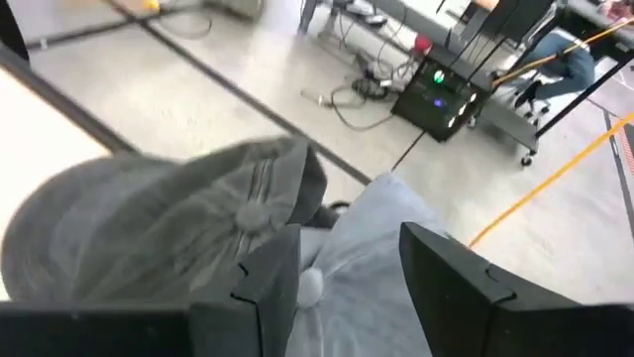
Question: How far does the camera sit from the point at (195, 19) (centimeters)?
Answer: 239.5

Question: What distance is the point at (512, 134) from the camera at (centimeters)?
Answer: 245.6

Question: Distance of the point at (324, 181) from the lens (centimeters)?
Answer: 24.9

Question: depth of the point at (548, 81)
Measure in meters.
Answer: 2.814

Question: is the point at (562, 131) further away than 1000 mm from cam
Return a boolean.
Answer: true

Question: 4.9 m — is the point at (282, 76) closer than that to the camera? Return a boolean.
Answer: true

